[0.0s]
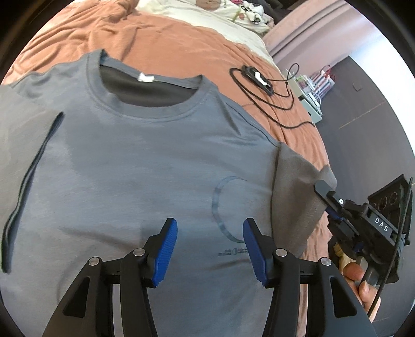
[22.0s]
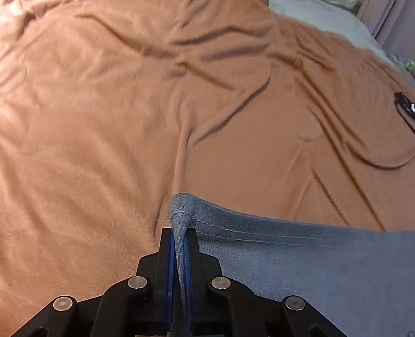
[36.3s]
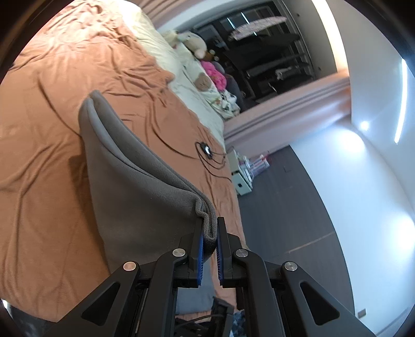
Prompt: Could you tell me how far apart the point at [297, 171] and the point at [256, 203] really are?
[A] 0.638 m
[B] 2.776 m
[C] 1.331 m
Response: A

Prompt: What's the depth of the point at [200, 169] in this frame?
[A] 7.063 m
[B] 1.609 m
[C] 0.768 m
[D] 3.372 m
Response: C

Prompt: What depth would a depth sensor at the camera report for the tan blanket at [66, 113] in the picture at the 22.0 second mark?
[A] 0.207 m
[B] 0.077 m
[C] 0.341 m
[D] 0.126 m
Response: A

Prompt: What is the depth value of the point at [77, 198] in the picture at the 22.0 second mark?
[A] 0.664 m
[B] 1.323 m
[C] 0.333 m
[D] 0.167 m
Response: D

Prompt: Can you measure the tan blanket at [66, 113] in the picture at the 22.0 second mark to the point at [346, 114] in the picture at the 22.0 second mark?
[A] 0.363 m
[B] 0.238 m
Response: A

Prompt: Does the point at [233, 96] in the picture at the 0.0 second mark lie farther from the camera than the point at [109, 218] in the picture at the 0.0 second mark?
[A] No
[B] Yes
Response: B

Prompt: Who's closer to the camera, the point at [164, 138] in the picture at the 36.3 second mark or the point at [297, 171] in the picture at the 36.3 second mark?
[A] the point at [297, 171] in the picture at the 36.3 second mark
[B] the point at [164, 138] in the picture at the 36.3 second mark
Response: B

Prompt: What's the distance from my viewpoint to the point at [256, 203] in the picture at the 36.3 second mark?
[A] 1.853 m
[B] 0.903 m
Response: A

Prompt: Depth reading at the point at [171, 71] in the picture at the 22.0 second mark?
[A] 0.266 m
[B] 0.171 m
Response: A

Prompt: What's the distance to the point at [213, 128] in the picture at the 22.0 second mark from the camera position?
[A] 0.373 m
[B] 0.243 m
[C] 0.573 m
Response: B

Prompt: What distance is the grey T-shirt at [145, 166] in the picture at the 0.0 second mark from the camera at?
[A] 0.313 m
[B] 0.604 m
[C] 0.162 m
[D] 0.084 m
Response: C

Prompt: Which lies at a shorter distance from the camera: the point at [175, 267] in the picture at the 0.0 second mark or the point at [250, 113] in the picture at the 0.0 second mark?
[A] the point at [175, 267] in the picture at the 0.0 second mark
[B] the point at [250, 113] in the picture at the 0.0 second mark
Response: A

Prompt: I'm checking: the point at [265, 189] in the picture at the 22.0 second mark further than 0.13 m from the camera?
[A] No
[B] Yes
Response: B

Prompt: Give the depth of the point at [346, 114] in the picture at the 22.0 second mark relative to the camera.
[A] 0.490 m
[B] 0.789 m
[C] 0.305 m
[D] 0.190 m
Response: C

